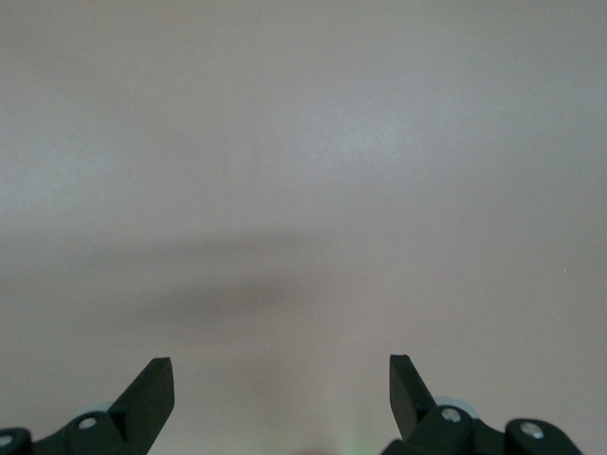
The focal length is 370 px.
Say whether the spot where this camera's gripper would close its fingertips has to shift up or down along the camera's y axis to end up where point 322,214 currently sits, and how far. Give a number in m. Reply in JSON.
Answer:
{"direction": "up", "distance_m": 0.085}

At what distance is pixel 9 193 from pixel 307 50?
582 mm

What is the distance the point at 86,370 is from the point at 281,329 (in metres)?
0.384

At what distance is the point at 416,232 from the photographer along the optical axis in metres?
0.641

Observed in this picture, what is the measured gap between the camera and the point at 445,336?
66.6 centimetres

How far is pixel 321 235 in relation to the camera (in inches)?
25.43

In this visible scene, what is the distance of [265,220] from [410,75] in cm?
34.4

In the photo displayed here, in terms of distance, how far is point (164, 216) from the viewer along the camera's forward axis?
649 millimetres

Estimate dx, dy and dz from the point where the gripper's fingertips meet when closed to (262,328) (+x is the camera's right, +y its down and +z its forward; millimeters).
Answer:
(-69, 123, 511)

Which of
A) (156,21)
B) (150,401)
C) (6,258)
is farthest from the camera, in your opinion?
(6,258)

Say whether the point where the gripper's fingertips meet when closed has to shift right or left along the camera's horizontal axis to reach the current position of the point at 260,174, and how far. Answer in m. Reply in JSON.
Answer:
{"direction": "left", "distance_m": 0.068}

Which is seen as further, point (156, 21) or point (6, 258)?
point (6, 258)

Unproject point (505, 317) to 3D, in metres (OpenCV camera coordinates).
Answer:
(0.361, 0.159, 0.658)

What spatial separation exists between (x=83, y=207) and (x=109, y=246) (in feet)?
0.273

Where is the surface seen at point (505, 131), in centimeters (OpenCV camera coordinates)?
(33.4, -16.4, 61.1)

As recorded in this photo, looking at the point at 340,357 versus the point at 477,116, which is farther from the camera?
the point at 340,357

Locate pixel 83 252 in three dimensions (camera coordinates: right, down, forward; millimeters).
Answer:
(-403, 43, 662)

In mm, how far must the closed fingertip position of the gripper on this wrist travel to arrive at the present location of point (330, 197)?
489

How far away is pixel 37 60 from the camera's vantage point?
0.615 meters

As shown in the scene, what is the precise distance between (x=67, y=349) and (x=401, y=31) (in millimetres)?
826

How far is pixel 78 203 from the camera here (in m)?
0.649

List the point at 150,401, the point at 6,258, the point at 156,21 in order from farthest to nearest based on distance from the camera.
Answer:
the point at 6,258 → the point at 156,21 → the point at 150,401

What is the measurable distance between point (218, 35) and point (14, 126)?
39.0cm

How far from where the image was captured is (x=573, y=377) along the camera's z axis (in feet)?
2.203

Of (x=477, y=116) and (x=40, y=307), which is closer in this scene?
(x=477, y=116)

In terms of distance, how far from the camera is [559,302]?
65.2cm

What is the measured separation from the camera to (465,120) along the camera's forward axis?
611 mm
